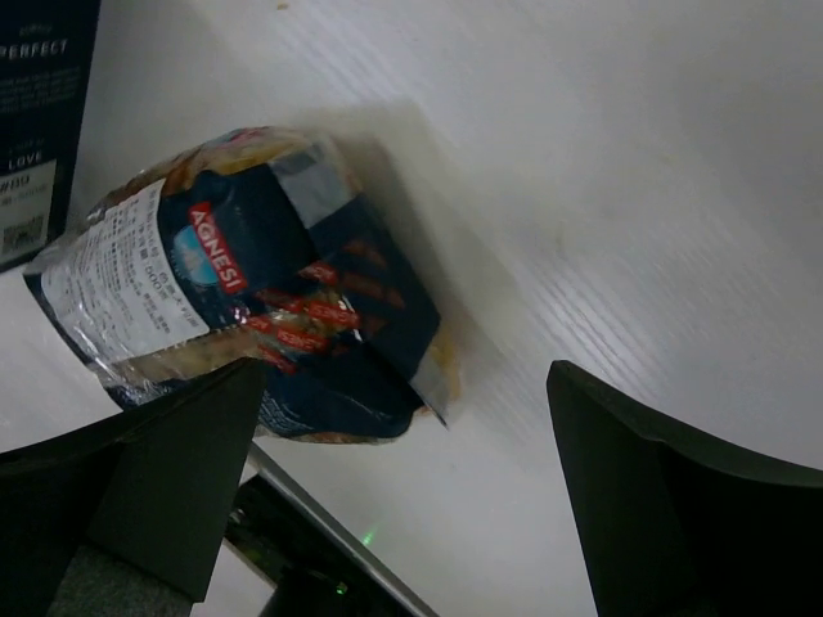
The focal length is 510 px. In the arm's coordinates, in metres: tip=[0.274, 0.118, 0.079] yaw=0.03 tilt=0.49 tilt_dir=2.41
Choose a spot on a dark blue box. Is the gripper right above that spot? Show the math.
Dark blue box: pixel (39, 116)
Spot straight below the gripper: (470, 270)
Offset right in the picture ≈ -0.195 m
Offset up in the picture ≈ 0.051 m
Picture right, in the arm's axes = (cos(yaw), sin(yaw)) = (cos(0.03), sin(0.03)) = (1.000, 0.030)
Picture up, in the arm's axes = (-sin(yaw), cos(yaw)) = (-0.030, 1.000)
Move = offset right · picture right + offset up · picture up = -0.195 · (1.000, 0.030) + 0.051 · (-0.030, 1.000) = (-0.197, 0.045) m
Goal = tip + move = (0.274, 0.118) + (-0.197, 0.045) = (0.077, 0.163) m
Length of the move = √((-0.197)² + 0.045²) = 0.202 m
Lined up (within 0.02 m)? 0.202 ≥ 0.02, so no
